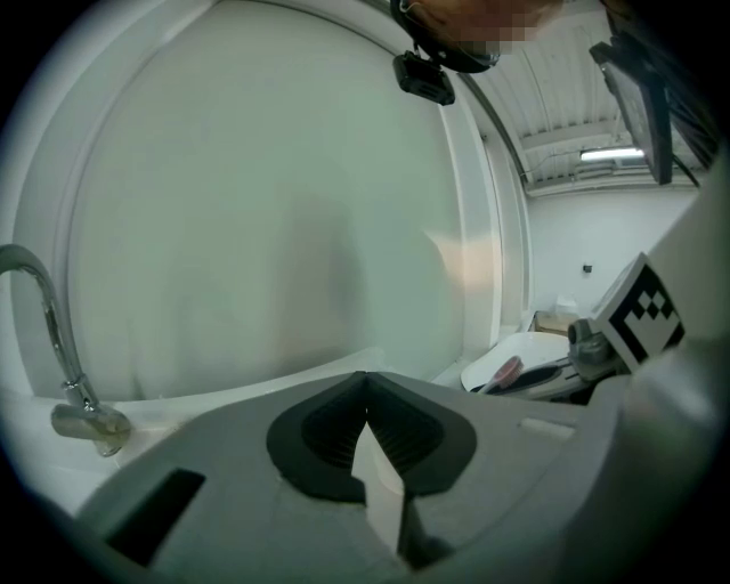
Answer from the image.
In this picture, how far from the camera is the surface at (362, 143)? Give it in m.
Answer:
0.480 meters
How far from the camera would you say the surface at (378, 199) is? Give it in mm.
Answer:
528 millimeters
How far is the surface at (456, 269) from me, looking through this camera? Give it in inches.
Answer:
34.5 inches
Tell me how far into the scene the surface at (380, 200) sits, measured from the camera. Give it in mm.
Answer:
533 millimeters
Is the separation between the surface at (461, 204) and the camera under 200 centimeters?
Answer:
yes
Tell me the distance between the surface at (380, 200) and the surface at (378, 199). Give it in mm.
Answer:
10 millimeters
